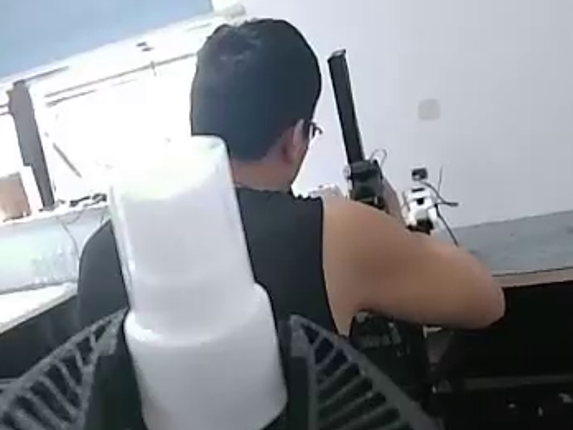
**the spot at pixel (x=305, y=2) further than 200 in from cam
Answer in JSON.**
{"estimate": false}

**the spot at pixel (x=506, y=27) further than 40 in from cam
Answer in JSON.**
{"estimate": true}

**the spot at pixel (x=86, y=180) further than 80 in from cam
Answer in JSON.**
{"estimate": true}

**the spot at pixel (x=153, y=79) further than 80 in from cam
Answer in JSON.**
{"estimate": true}

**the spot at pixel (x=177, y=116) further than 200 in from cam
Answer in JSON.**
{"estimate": false}

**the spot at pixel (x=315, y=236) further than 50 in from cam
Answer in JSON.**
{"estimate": false}

